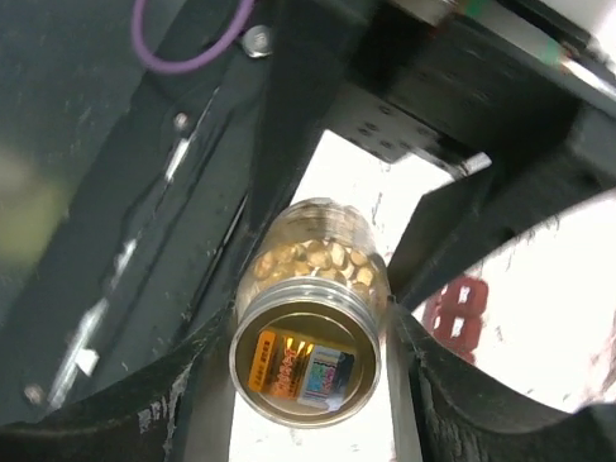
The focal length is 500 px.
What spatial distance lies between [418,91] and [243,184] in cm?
29.1

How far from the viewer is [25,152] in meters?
0.417

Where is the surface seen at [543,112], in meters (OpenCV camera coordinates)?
(0.061, -0.031, 0.126)

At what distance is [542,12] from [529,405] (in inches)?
3.63

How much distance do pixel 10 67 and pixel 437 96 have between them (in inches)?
16.61

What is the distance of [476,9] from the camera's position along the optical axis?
11.4 centimetres

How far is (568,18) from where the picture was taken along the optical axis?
0.377 feet

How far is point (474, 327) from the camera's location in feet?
1.233

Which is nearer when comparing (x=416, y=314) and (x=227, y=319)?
(x=227, y=319)

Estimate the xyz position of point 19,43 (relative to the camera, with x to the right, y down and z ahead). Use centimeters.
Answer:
(-24.6, -15.9, 44.0)

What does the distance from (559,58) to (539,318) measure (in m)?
0.337

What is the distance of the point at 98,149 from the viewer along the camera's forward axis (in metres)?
0.420

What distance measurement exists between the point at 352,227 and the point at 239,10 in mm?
343

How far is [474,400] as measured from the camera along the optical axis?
7.6cm

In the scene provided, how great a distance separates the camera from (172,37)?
44.8 cm

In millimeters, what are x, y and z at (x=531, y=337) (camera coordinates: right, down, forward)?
(186, 88, 399)

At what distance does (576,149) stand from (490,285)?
315 mm

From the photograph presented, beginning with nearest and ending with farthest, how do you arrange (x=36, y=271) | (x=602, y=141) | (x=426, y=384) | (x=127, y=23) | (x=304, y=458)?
(x=426, y=384) → (x=602, y=141) → (x=304, y=458) → (x=36, y=271) → (x=127, y=23)

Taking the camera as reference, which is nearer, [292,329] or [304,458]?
[292,329]

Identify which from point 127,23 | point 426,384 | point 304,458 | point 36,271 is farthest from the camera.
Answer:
point 127,23

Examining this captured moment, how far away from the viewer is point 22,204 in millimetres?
406

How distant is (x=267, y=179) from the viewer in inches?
6.14

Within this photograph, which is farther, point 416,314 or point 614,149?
point 416,314
